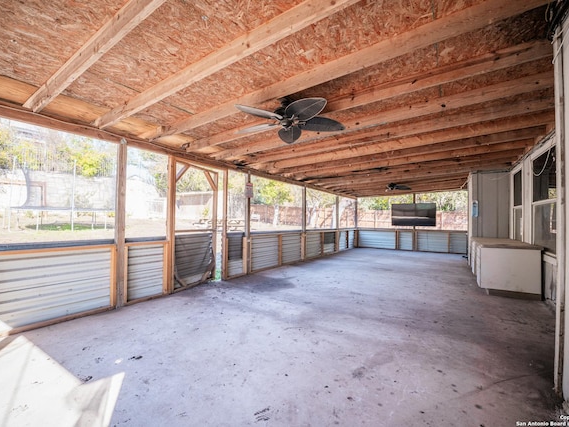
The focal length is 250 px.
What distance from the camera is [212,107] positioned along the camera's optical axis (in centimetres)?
303

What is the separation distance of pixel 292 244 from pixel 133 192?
4576mm

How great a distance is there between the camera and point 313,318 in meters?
3.20

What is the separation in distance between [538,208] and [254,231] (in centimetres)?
539

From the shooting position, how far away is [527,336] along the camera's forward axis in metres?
2.74

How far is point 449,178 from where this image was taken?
7.75 meters

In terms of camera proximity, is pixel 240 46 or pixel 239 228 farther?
pixel 239 228

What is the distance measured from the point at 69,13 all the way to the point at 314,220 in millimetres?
9933

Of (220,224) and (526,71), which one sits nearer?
(526,71)

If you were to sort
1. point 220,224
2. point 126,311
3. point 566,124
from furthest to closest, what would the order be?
point 220,224, point 126,311, point 566,124

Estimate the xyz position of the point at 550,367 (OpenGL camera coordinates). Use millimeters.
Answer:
(2281, -1323, -2132)

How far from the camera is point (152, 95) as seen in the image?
2549 mm

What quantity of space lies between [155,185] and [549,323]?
597 centimetres

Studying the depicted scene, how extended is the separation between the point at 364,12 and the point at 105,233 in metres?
4.01

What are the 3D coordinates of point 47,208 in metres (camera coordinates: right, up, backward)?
(-2.96, 0.06, -3.02)

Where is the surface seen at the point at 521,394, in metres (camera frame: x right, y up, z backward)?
(1.73, -1.32, -1.81)

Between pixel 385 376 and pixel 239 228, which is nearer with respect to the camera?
pixel 385 376

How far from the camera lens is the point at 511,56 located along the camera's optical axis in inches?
77.9

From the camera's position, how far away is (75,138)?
3330 millimetres

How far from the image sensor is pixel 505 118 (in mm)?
3454

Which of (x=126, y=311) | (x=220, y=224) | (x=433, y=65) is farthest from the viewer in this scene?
(x=220, y=224)

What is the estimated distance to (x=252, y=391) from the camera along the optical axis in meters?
1.82

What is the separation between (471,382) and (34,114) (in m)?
5.22
